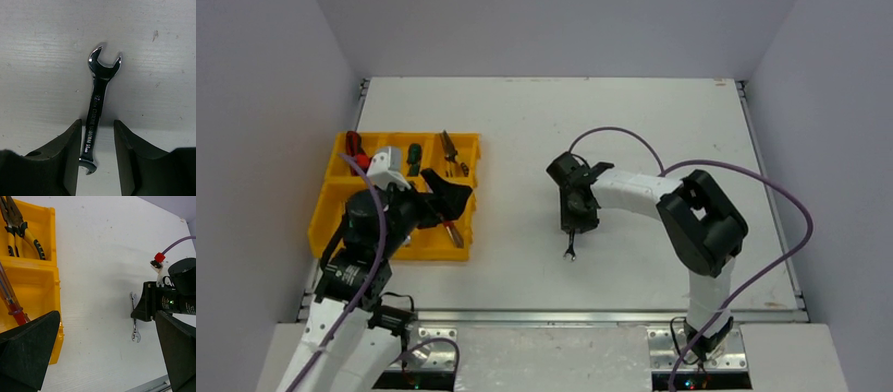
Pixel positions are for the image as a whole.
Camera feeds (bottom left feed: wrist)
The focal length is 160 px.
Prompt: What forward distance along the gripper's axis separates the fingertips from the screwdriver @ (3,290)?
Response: 3.3 inches

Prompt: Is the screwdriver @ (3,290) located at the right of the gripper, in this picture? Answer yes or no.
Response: no

